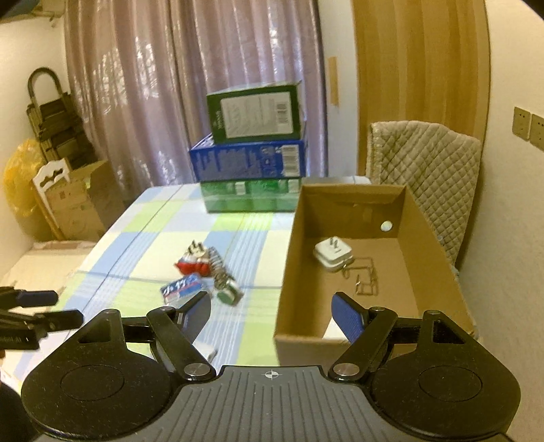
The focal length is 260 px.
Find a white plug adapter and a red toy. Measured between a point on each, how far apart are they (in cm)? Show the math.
White plug adapter: pixel (333, 253), depth: about 46.4 cm
Red toy: pixel (192, 267), depth: about 47.3 cm
Difference across the image: about 26.9 cm
Depth difference = 47.3 - 46.4 = 0.9 cm
Straight-line distance = sqrt(difference across the image^2 + depth difference^2) = sqrt(26.9^2 + 0.9^2) = 26.9 cm
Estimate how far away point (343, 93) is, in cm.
83.7
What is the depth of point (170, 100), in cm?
140.6
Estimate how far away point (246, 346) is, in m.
0.36
